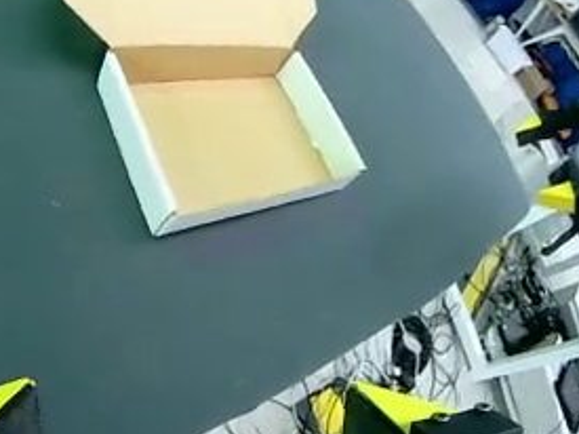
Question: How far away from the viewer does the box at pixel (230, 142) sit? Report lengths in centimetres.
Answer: 37.3 cm.

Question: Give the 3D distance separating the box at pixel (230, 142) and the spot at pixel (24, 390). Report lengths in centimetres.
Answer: 30.3 cm.

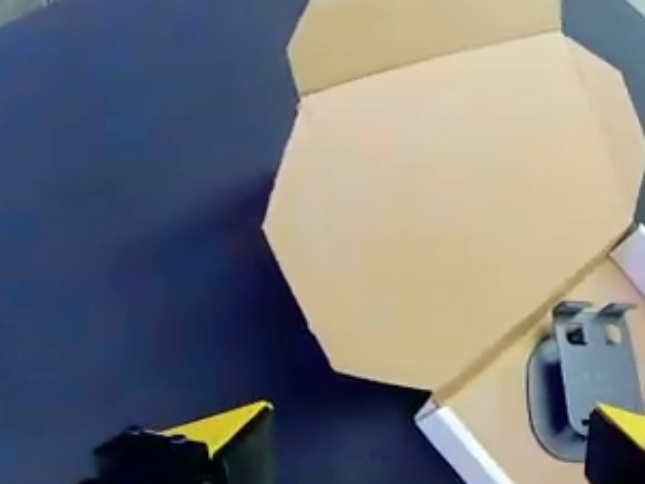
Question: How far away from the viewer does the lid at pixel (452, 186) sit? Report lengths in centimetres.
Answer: 19.4 cm.

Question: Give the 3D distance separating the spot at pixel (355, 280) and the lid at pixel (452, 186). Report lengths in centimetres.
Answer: 6.3 cm.

